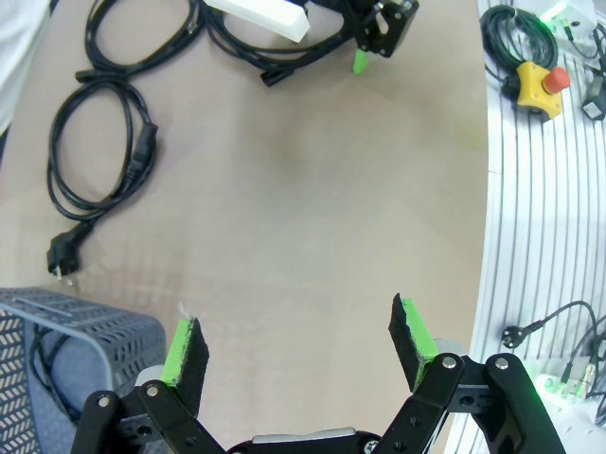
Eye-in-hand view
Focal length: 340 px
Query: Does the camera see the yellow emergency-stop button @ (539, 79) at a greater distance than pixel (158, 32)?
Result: Yes.
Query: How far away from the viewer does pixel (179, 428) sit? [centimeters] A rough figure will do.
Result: The camera is 7 centimeters from pixel (179, 428).
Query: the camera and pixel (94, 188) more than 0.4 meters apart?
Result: No.
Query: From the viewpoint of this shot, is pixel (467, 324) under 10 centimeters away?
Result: No.
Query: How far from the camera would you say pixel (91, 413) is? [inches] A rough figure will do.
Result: 3 inches, roughly.
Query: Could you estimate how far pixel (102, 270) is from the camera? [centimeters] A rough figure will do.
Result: I'd estimate 32 centimeters.
